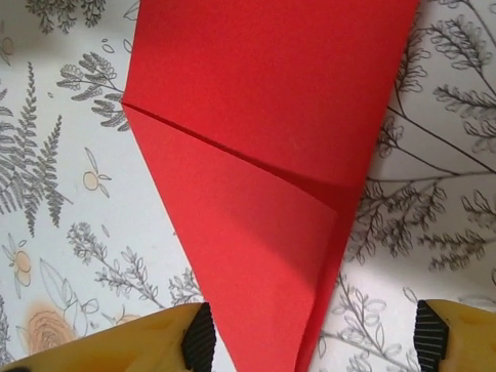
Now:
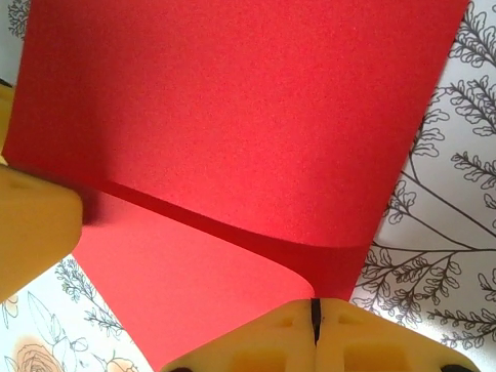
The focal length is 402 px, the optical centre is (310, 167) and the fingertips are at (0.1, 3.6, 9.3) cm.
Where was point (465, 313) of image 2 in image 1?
[451, 235]
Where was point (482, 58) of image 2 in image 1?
[457, 0]
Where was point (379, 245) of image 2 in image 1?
[372, 179]
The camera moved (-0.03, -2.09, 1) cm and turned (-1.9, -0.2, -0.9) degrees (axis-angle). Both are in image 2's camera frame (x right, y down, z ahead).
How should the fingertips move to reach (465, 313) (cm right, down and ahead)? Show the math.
In image 1: (451, 235)
Lens distortion: small
Corrected for the turn = (451, 235) rotated by (1.9, 0.2, 0.9) degrees = (451, 224)
Shift in y = 224 − 313 = -89 px
Pixels from centre = 224 − 167 = 57 px
Depth = (focal length × move down − pixels from centre × move ahead) / shift = (402 × (-2.09) − 57 × 1) / (-89) = (-840.18 − 57) / (-89) = -897.18 / (-89) = 10.1 cm
Right of the camera = (x − centre x) × depth / focal length = (465 − 310) × 10.1 / 402 = 3.9 cm
Down from the camera = (y − centre y) × depth / focal length = (313 − 167) × 10.1 / 402 = 3.7 cm
Offset = (right, down, depth) − fingertips = (3.9, 3.7, 10.1) − (0.1, 3.6, 9.3) = (3.8, 0.1, 0.8) cm
Between the fingers? maybe
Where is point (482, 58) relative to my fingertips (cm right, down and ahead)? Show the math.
In image 1: (457, 0)
Lens distortion: small
Corrected for the turn = (457, 0) rotated by (1.9, 0.2, 0.9) degrees = (463, -14)
Shift in y = -14 − 58 = -72 px
Pixels from centre = -14 − 167 = -181 px
Depth = (focal length × move down − pixels from centre × move ahead) / shift = (402 × (-2.09) − (-181) × 1) / (-72) = (-840.18 − (-181)) / (-72) = -659.18 / (-72) = 9.2 cm
Right of the camera = (x − centre x) × depth / focal length = (482 − 310) × 9.2 / 402 = 3.9 cm
Down from the camera = (y − centre y) × depth / focal length = (58 − 167) × 9.2 / 402 = -2.5 cm
Offset = (right, down, depth) − fingertips = (3.9, -2.5, 9.2) − (0.1, 3.6, 9.3) = (3.8, -6.1, -0.1) cm
Between the fingers? no
